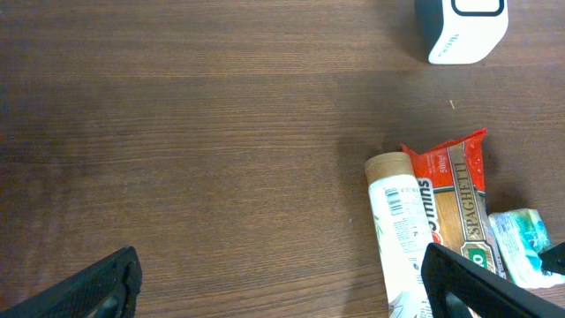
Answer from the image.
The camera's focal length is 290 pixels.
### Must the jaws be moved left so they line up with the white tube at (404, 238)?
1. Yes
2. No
2

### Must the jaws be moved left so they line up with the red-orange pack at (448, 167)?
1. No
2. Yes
1

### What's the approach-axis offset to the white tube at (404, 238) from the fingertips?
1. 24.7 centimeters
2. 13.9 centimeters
2

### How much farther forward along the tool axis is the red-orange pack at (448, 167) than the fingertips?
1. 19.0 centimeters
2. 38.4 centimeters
1

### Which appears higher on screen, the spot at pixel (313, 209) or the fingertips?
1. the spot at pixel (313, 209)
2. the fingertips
1

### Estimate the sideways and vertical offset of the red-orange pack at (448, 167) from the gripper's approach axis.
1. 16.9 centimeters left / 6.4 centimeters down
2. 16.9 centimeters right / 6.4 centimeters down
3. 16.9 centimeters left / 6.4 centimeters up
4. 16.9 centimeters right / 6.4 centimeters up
2

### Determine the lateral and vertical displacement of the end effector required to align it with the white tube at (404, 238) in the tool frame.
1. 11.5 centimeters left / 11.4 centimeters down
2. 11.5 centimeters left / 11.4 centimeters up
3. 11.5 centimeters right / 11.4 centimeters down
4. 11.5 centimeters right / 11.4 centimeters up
3

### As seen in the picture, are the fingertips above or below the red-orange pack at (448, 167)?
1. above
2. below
2

